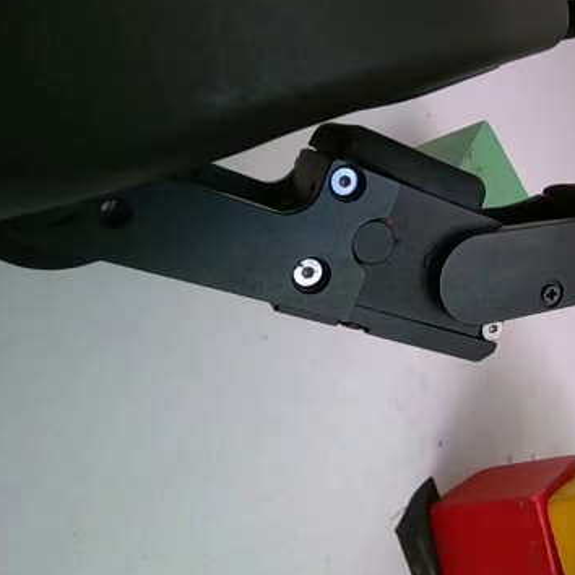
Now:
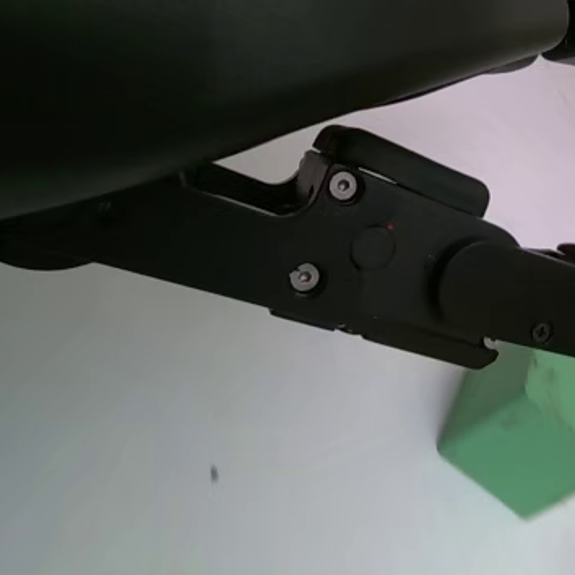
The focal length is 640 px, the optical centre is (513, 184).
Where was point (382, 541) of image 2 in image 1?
hidden
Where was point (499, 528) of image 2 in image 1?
hidden
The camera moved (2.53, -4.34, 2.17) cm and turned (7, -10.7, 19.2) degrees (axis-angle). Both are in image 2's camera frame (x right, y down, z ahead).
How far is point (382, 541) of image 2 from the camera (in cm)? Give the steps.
Same point in image 1: hidden, so can't triangulate
Depth by eye ≈ 18.9 cm
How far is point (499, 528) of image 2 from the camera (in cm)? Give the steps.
Same point in image 1: hidden, so can't triangulate
Depth by eye ≈ 21.7 cm
